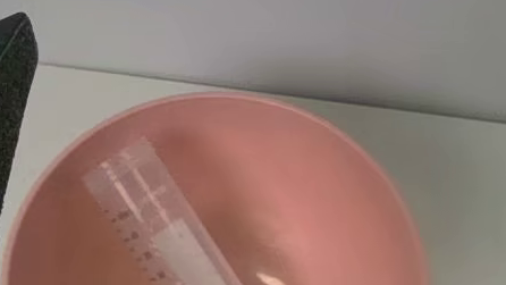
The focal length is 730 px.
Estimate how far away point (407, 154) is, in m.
0.382
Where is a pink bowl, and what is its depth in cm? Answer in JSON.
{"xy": [292, 193], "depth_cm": 31.8}
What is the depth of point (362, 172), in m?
0.291
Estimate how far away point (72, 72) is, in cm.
40.1
